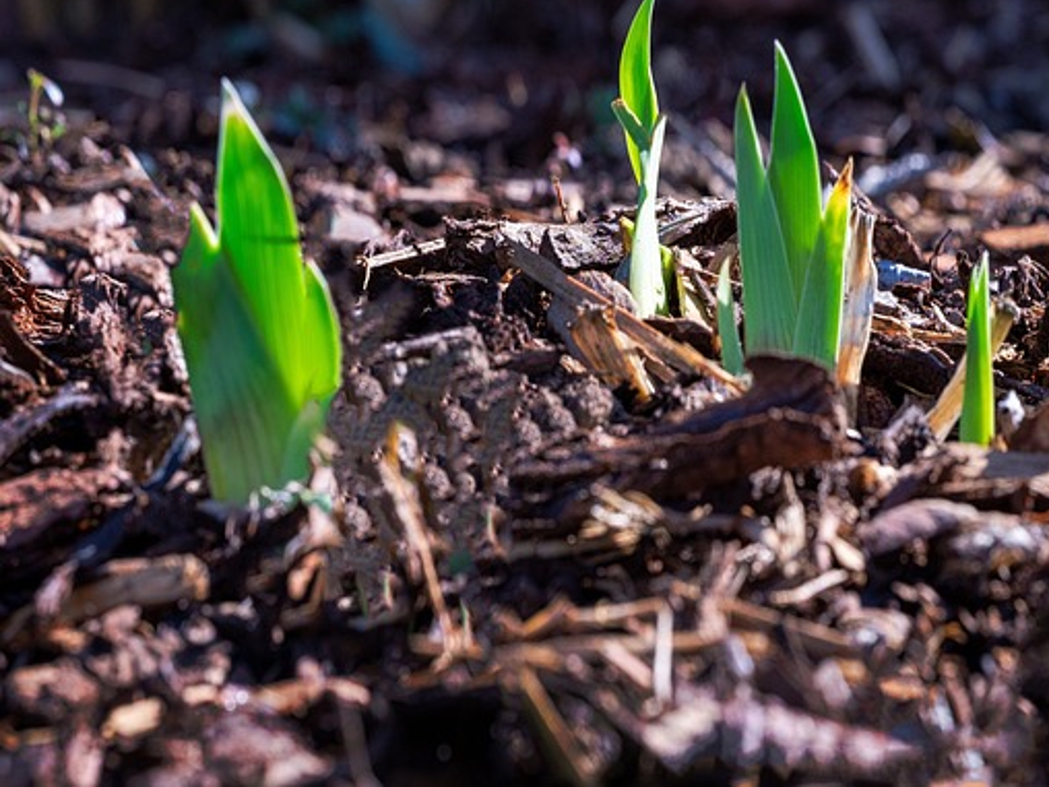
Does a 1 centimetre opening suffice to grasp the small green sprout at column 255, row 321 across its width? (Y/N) N
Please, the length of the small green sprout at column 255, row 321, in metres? Around 0.08 metres
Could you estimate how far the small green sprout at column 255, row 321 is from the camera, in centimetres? Around 42 centimetres
